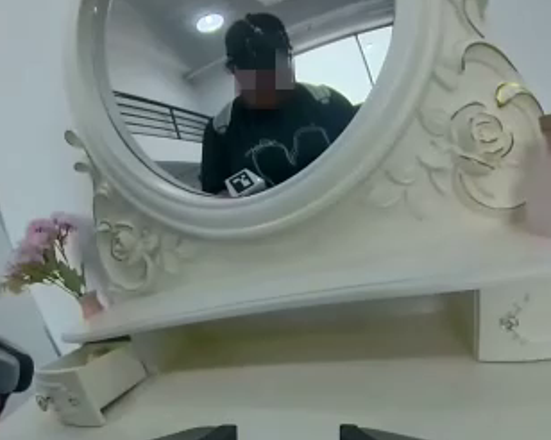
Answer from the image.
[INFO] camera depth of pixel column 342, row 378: 218 millimetres
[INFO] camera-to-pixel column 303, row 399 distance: 203 millimetres
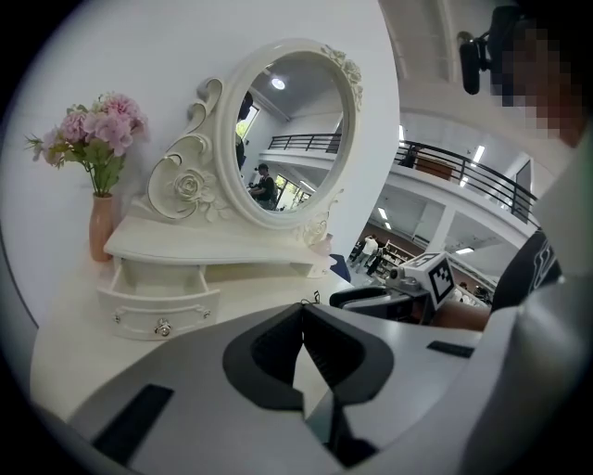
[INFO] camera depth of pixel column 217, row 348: 47 millimetres
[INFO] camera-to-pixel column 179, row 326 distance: 139 millimetres
